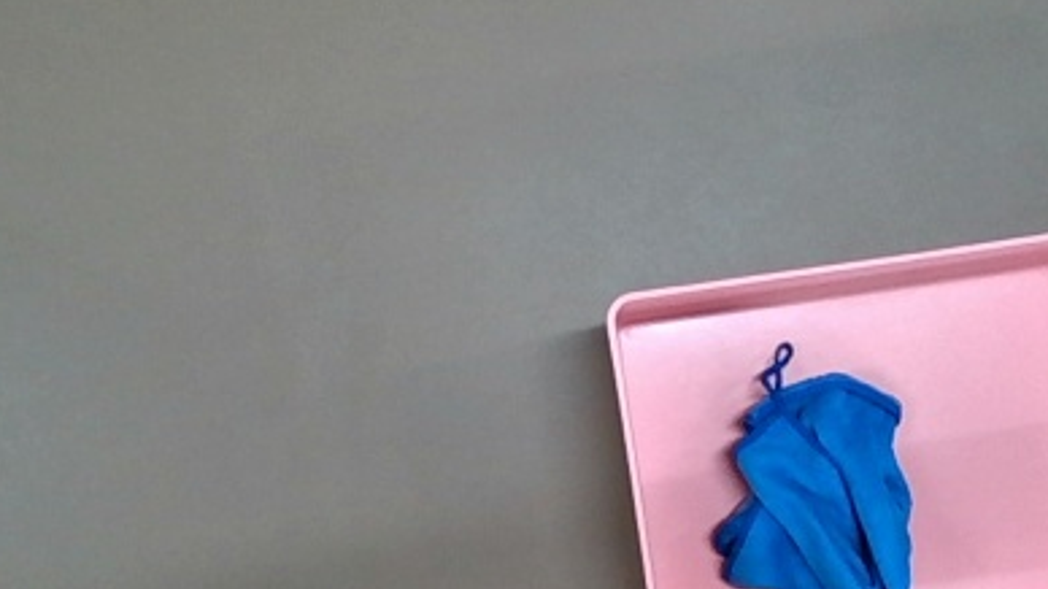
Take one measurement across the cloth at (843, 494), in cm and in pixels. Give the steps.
Actual size ≈ 10.9 cm
Edge pixels: (734, 455), (907, 517)
Size in the image = √((907 - 734)² + (517 - 455)²) = 184 px
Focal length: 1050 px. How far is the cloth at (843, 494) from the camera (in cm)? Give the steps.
Distance = focal length · actual size / size in the image = 1050 · 10.9 / 184 = 62.2 cm
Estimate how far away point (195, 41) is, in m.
0.620
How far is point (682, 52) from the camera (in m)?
0.629
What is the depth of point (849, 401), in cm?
62.4
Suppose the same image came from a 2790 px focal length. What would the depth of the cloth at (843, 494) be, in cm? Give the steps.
Distance = focal length · actual size / size in the image = 2790 · 10.9 / 184 = 165.3 cm
